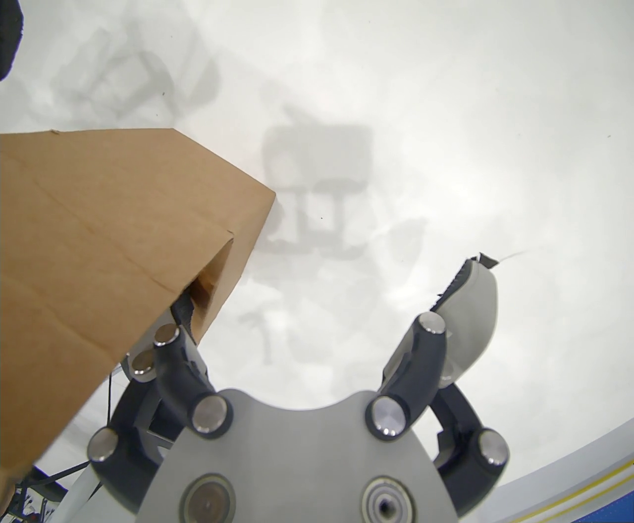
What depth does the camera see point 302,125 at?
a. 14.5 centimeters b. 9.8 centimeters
a
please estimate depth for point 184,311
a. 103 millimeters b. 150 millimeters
a
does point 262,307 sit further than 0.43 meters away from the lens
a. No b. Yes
a
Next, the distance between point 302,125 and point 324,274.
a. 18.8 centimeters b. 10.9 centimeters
b
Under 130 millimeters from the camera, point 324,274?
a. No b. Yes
a
